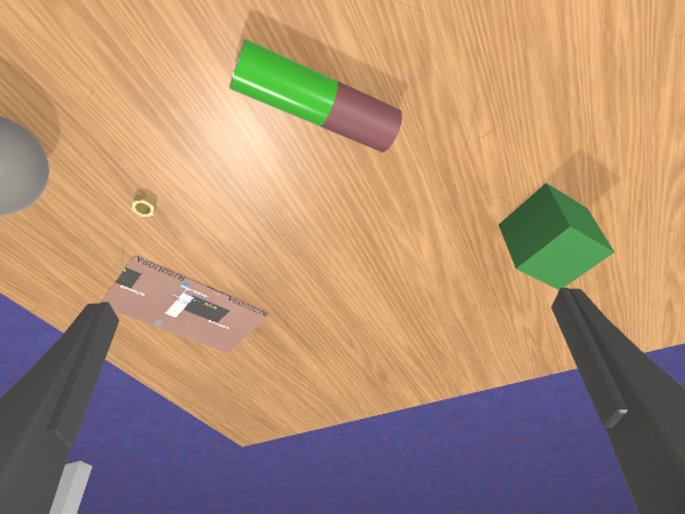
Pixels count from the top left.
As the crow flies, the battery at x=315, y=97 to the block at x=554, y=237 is 121 millimetres.
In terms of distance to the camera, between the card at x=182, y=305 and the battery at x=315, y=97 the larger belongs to the card.
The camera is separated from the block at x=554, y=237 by 208 millimetres.
